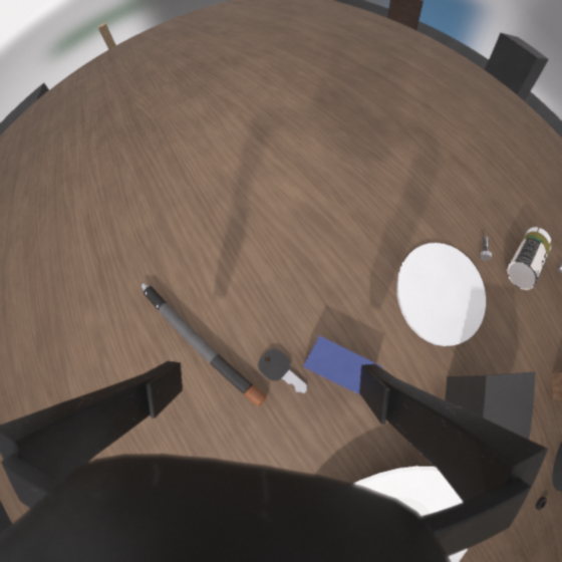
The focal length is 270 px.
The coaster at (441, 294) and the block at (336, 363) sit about 10.4 centimetres from each other.
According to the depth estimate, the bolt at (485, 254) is 19.0 centimetres from the camera.
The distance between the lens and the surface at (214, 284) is 20.7 centimetres.
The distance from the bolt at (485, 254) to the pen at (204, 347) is 24.8 centimetres.
